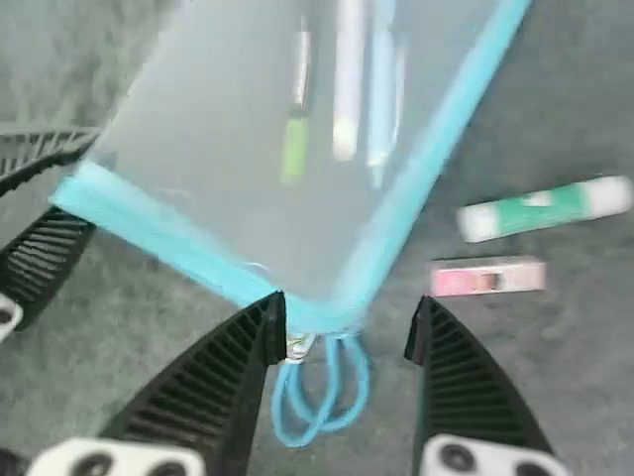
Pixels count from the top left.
deeper object, pixel (x=549, y=378) vs pixel (x=250, y=323)	pixel (x=549, y=378)
closest to lens, pixel (x=390, y=28) or pixel (x=565, y=376)	pixel (x=390, y=28)
viewer distance to pixel (x=330, y=289)	252 millimeters
Euclidean pixel (x=553, y=423)–pixel (x=390, y=28)	252 millimeters
pixel (x=553, y=423) depth from viewpoint	280 millimeters
lens-to-pixel (x=339, y=336) distance	261 millimeters
Euclidean pixel (x=250, y=323)–pixel (x=339, y=336)	154 millimeters
